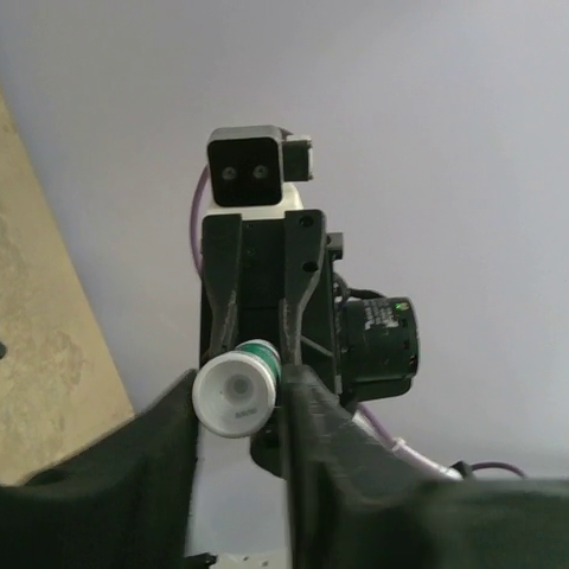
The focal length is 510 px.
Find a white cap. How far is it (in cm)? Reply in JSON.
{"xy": [236, 379], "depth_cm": 12.5}
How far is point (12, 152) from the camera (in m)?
0.660
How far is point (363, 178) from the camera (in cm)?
70.8
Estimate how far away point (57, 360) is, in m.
0.643
